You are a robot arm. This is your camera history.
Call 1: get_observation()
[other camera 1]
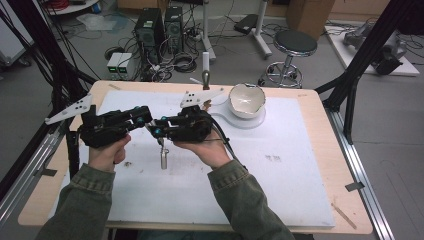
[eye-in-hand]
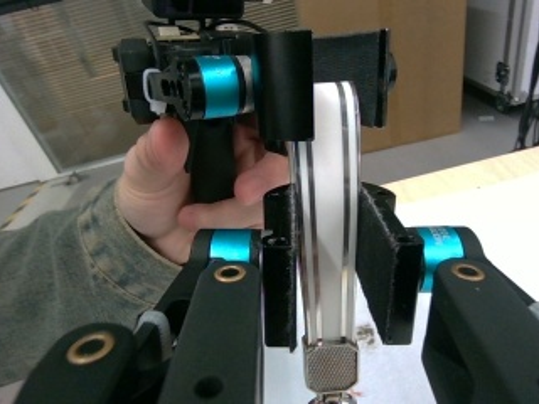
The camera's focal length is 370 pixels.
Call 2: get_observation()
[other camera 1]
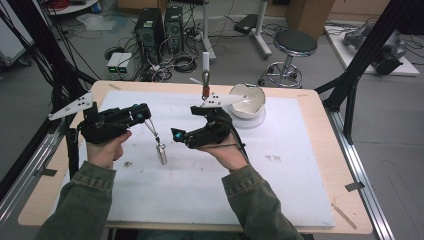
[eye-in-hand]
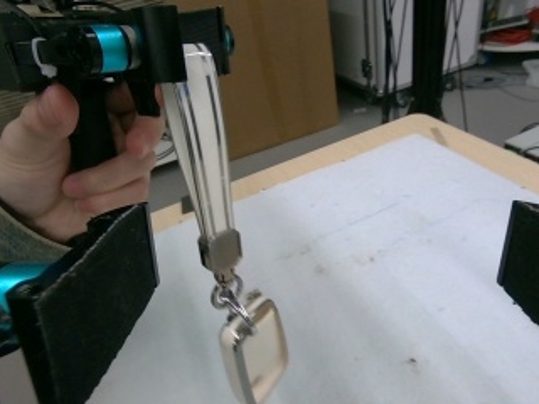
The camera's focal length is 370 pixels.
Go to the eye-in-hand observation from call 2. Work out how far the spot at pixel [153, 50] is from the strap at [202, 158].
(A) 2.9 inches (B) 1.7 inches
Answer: B
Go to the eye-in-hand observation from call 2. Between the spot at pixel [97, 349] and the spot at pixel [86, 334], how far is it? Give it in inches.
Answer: 0.2 inches
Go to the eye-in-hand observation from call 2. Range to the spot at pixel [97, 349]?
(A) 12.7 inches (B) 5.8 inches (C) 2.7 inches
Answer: C
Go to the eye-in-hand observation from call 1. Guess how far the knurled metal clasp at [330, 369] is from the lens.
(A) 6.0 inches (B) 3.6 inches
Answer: B
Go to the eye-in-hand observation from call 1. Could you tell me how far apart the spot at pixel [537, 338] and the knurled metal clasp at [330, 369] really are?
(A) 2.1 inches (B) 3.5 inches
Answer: A
